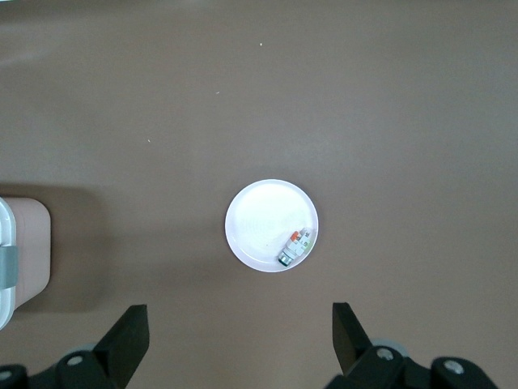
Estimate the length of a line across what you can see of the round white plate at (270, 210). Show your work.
Actual size ≈ 18.4 cm
Opposite edges: (271, 179), (271, 271)
Apparent size = 271 − 179 = 92 px
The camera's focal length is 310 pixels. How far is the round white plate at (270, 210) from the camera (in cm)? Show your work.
Depth = focal length × actual size / apparent size = 310 × 18.4 / 92 = 62.0 cm
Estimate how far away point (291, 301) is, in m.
0.64
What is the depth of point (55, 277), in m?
0.63
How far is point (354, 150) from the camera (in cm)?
62.8
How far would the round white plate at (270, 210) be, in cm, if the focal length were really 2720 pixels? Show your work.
Depth = focal length × actual size / apparent size = 2720 × 18.4 / 92 = 544.0 cm
